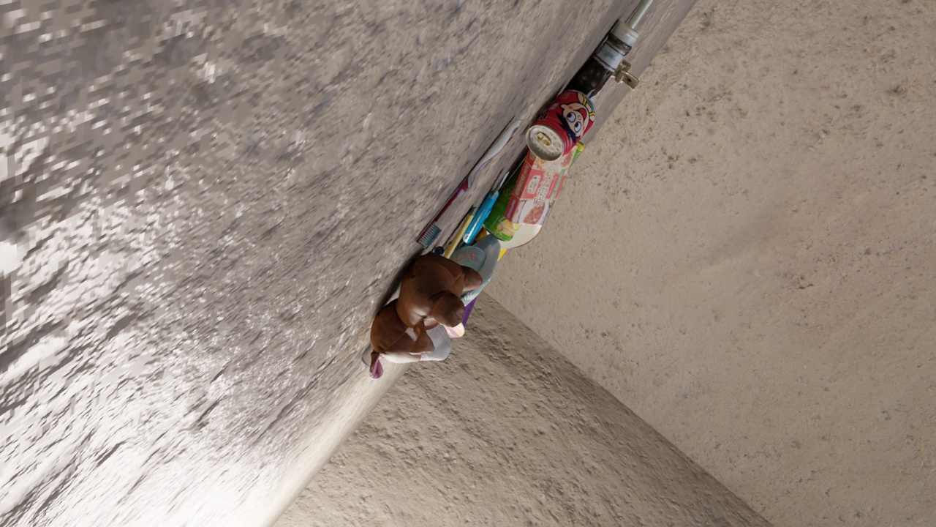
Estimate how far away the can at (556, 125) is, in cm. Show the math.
Edge pixels: (587, 96), (534, 155)
True span across the view ≈ 11.1 cm
Apparent span = sqrt((587 - 534)^2 + (155 - 96)^2) = 79 px
Focal length ≈ 670 px
Depth = focal length * true span / apparent span = 670 * 11.1 / 79 = 94.1 cm
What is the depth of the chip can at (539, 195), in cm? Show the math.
Edge pixels: (577, 143), (521, 245)
True span across the view ≈ 20.4 cm
Apparent span = sqrt((577 - 521)^2 + (245 - 143)^2) = 116 px
Depth = focal length * true span / apparent span = 670 * 20.4 / 116 = 117.8 cm
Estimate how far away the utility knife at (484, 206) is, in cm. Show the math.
Edge pixels: (507, 171), (464, 243)
True span across the view ≈ 13.7 cm
Apparent span = sqrt((507 - 464)^2 + (243 - 171)^2) = 84 px
Depth = focal length * true span / apparent span = 670 * 13.7 / 84 = 109.3 cm
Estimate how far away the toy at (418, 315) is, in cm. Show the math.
Edge pixels: (454, 261), (376, 378)
True span across the view ≈ 19.2 cm
Apparent span = sqrt((454 - 376)^2 + (378 - 261)^2) = 141 px
Depth = focal length * true span / apparent span = 670 * 19.2 / 141 = 91.2 cm
